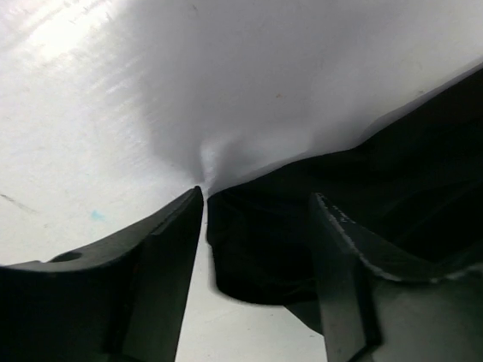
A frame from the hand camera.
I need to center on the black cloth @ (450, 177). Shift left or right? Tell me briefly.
Right!

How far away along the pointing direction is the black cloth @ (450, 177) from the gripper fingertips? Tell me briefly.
2.0 centimetres from the fingertips.

